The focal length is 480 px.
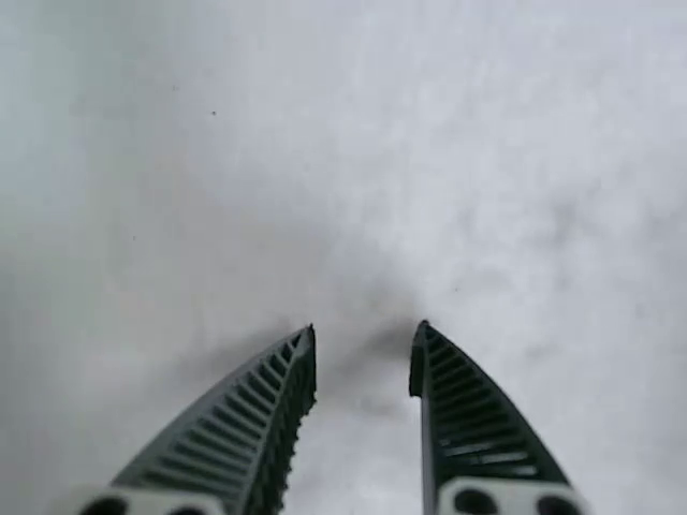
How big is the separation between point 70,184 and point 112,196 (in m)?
0.012

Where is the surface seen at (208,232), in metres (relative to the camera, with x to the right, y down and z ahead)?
(-0.036, -0.007, 0.131)

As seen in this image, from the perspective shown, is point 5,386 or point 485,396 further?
point 5,386

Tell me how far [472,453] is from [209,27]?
0.394 ft

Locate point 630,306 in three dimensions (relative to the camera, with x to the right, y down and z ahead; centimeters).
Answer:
(7.3, 1.2, 12.3)

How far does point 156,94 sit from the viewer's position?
0.131 meters

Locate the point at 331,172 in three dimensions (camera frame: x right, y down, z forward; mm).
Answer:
(-3, -23, 128)

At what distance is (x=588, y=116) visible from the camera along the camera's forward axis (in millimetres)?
123

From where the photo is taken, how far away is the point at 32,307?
0.447ft

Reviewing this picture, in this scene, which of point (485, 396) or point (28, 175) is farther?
point (28, 175)

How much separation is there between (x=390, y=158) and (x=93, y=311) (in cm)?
9.2

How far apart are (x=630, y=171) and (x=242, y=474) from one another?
11.4 cm

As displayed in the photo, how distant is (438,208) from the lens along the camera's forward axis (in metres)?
0.126

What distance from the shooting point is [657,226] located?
0.123m

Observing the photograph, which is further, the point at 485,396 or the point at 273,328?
the point at 273,328

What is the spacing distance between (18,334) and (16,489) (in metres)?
0.046

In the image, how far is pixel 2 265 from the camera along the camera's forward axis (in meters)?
0.136

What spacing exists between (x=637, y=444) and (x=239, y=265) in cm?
11.3

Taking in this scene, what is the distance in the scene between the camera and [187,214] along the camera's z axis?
0.432ft

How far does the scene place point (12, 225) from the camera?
0.445 ft

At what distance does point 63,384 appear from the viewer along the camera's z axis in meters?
0.136
